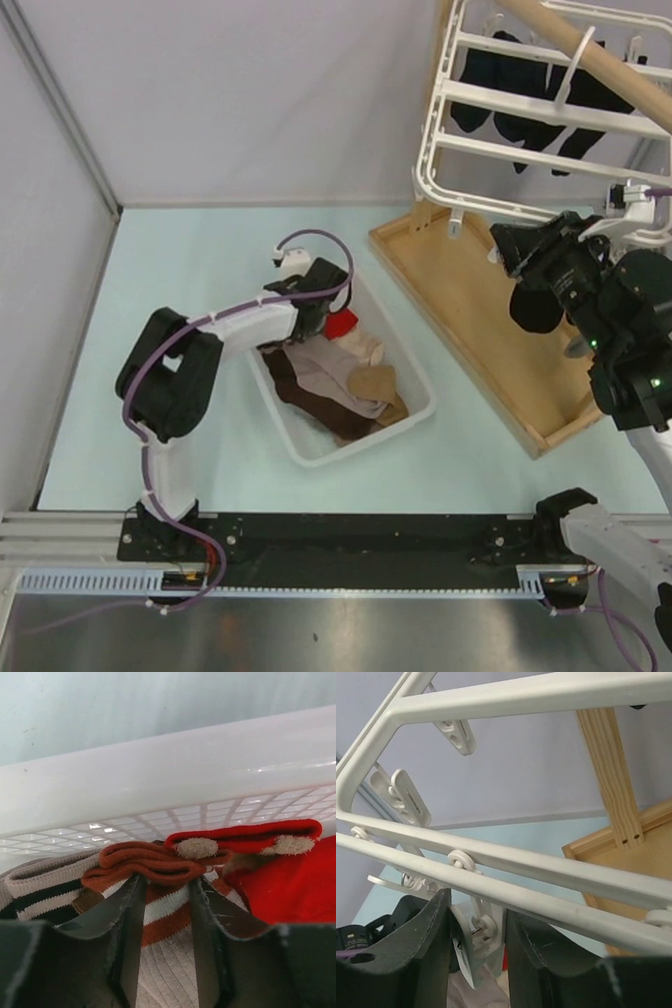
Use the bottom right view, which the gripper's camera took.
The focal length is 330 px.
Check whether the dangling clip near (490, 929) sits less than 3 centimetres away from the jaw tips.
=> yes
